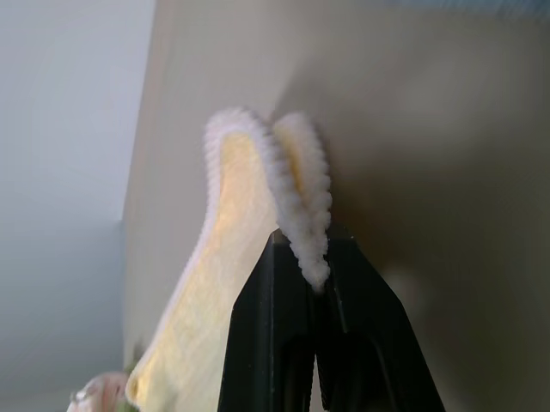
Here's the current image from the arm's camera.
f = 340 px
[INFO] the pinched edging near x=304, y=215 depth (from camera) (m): 0.08
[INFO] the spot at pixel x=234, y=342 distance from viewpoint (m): 0.06
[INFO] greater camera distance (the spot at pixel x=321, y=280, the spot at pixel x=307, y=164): spot at pixel x=307, y=164
